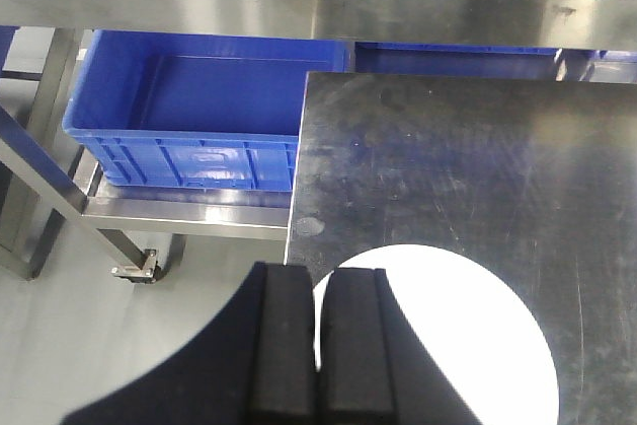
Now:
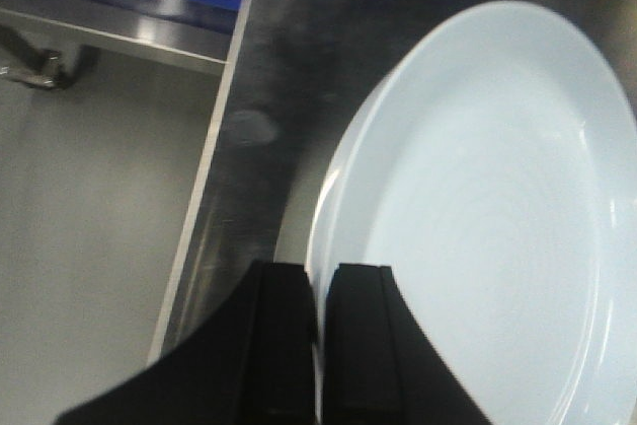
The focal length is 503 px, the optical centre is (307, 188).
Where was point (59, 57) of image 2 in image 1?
[155, 254]
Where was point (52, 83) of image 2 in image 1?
[151, 275]
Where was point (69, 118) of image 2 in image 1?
[162, 303]
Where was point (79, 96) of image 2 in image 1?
[170, 284]
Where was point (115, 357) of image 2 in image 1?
out of view
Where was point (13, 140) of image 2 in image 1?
[119, 328]
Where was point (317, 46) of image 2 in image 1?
[338, 179]
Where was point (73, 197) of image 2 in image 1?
hidden
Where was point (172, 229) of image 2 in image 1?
hidden
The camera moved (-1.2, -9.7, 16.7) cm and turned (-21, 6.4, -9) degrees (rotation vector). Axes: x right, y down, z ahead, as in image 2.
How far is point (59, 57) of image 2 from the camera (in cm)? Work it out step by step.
Same point in image 1: (155, 254)
Lens distortion: small
Corrected for the turn = (155, 254) rotated by (21, -6.4, 9) degrees = (91, 35)
Parallax in x = 91 - 59 = 32 px
Pixels from centre = 91 - 307 = -216 px
Depth = (focal length * move right - pixels from centre * move ahead) / parallax = (503 * (-1.2) - (-216) * 16.7) / 32 = (-603.6 - (-3607.2)) / 32 = 3003.6 / 32 = 93.9 cm
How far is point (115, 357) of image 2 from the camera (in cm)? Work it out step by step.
Same point in image 1: out of view, so can't triangulate
Depth ≈ 96.3 cm
